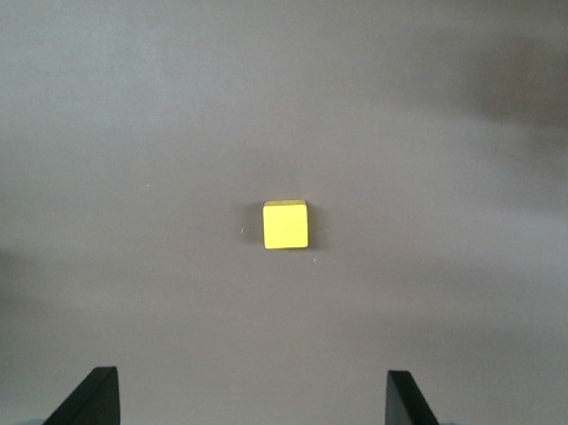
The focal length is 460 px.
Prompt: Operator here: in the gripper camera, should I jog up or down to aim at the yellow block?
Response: up

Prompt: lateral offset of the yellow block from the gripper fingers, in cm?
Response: right: 1.3

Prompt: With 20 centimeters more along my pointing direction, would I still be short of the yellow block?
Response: Yes

